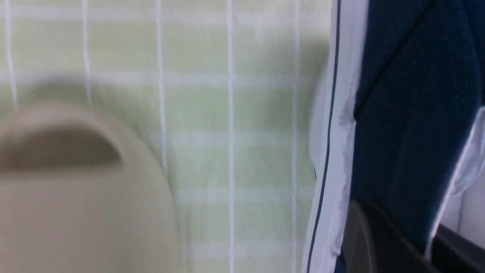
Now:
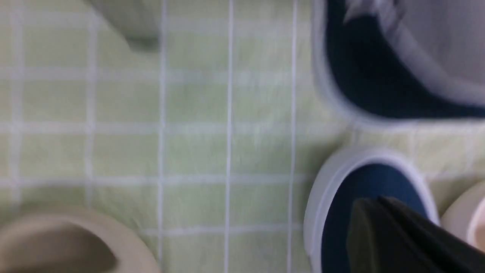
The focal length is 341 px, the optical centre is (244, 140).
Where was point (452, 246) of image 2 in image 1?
on the gripper
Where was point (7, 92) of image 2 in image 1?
out of view
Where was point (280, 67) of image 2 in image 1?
out of view
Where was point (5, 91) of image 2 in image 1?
out of view
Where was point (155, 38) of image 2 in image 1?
out of view
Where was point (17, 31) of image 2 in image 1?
out of view
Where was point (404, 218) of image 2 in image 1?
on the gripper
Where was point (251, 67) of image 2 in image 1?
out of view
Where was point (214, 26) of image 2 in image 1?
out of view
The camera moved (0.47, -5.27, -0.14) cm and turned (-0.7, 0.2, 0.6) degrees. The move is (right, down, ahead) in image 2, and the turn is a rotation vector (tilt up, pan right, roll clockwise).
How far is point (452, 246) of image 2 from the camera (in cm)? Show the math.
Match in image 1: it moves with the camera, so can't triangulate
Depth ~ 9.1 cm
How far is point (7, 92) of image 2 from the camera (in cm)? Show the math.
Match in image 1: out of view, so can't triangulate
Depth ~ 22.4 cm
